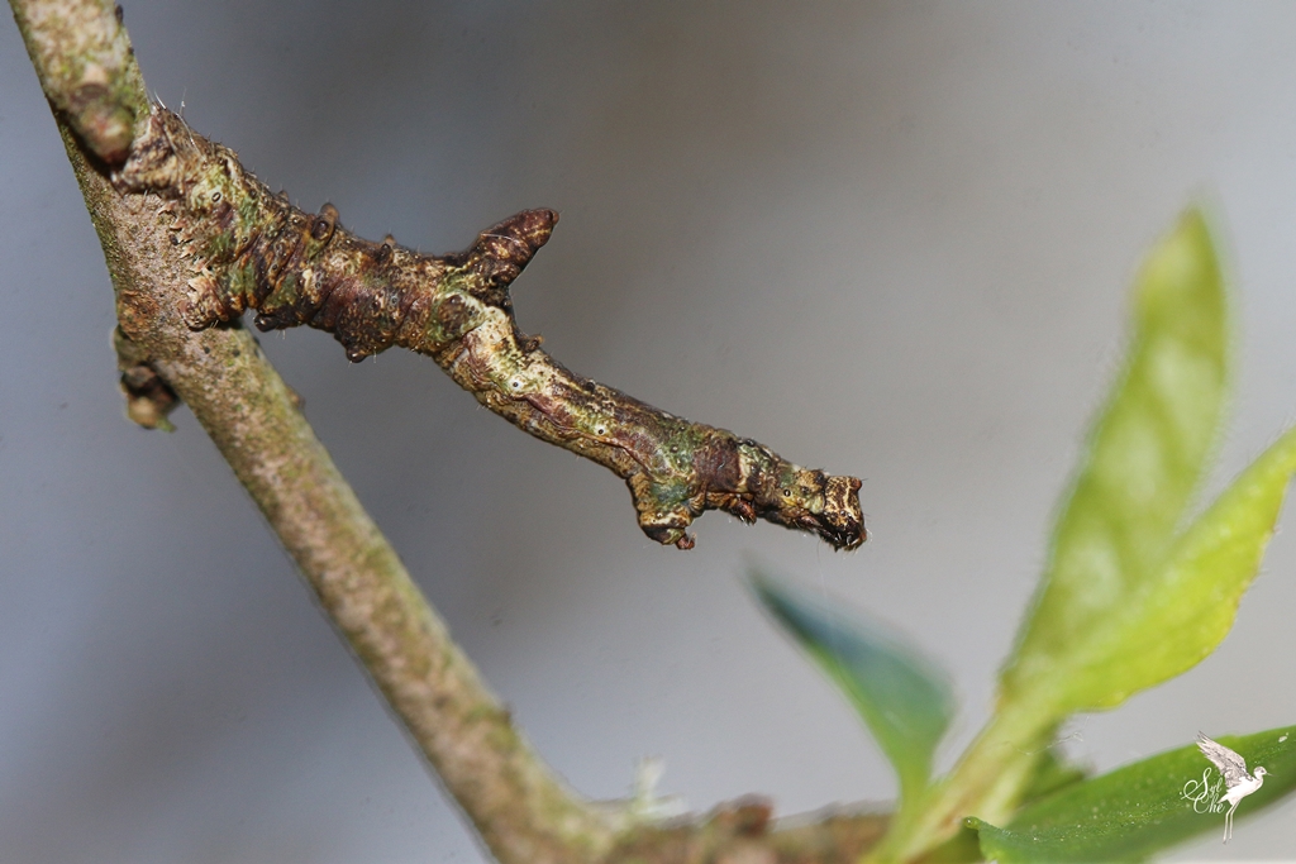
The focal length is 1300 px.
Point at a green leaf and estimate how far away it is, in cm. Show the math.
Pixel: (1130, 478)
Edge pixels: (1048, 719), (1200, 214)
Span in the image = sqrt((1200 - 1048)^2 + (719 - 214)^2) = 527 px
Physical span: about 2.1 cm
Depth = focal length * physical span / span in the image = 1300 * 2.1 / 527 = 5.2 cm
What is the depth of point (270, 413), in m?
0.04
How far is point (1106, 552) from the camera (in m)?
0.05
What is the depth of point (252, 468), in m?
0.04
